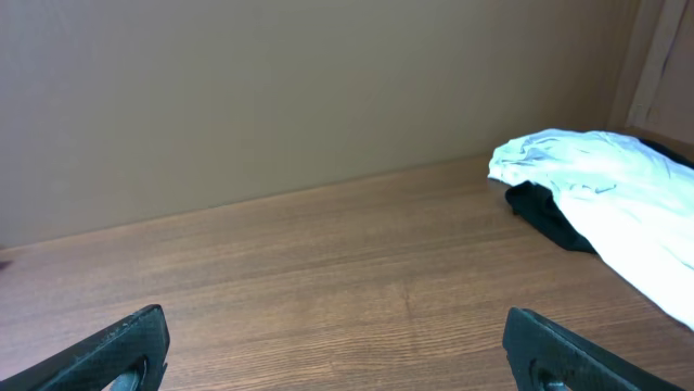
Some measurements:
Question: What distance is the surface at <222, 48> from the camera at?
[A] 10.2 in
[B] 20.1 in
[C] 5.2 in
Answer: [B]

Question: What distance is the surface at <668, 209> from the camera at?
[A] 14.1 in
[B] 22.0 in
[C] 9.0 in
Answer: [A]

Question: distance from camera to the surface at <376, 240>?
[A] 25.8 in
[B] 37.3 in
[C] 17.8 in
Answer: [C]

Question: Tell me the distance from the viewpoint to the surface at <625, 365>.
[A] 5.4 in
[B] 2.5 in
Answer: [B]

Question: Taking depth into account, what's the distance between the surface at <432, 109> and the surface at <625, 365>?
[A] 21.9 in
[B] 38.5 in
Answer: [A]

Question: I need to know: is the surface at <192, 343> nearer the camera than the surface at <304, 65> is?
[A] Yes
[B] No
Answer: [A]

